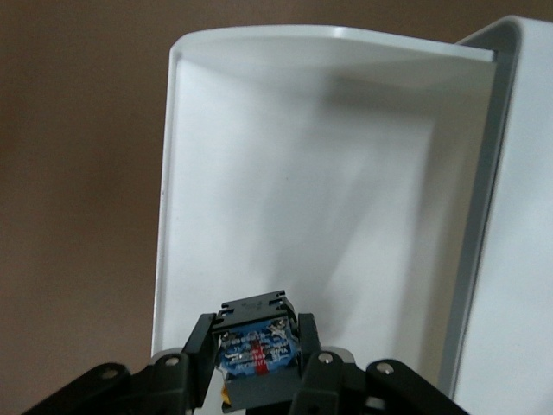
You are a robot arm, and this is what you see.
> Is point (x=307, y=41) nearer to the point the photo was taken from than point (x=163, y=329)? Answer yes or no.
yes
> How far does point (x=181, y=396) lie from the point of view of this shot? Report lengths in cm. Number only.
9.0
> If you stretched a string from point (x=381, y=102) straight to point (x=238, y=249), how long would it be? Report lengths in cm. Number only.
14.0
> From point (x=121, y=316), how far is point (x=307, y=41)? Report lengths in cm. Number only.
40.8
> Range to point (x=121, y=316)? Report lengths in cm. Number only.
42.5
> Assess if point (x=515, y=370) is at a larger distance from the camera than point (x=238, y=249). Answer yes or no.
no
